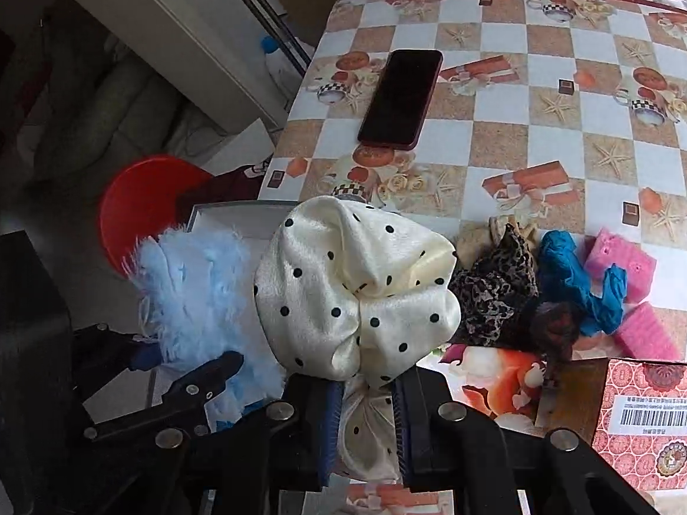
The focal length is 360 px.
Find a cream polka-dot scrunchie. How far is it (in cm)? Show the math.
Pixel: (352, 280)
Opposite edges: (255, 297), (416, 361)
Size in the image = sqrt((416 - 255)^2 + (361 - 297)^2) = 173 px
Physical size: about 4.7 cm
Depth = focal length * physical size / size in the image = 360 * 4.7 / 173 = 9.8 cm
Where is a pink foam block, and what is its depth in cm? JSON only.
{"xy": [610, 250], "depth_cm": 27.7}
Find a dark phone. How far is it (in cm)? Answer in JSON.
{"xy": [394, 117], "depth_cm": 42.2}
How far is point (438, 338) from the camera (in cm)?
9.5
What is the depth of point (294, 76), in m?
1.059
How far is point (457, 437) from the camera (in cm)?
7.0
